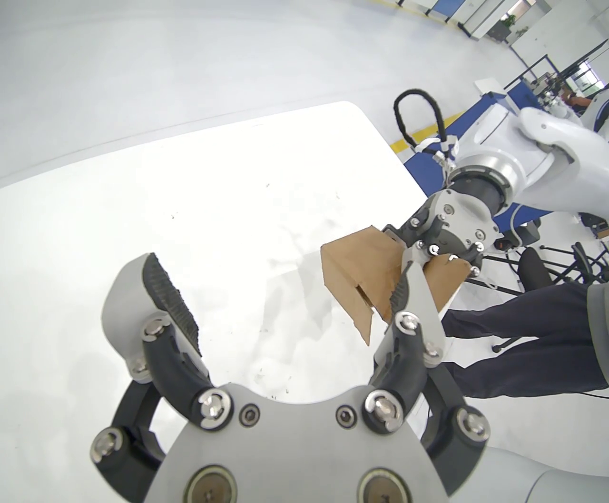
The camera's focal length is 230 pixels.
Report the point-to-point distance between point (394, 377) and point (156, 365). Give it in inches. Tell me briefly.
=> Close to 3.0 in.
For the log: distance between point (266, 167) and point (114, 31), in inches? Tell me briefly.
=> Approximately 65.4 in.
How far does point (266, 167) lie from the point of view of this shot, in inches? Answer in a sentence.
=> Its depth is about 17.5 in.
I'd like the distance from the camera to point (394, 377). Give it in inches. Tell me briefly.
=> Estimated at 2.8 in.
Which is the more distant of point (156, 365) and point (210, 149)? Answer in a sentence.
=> Point (210, 149) is farther.
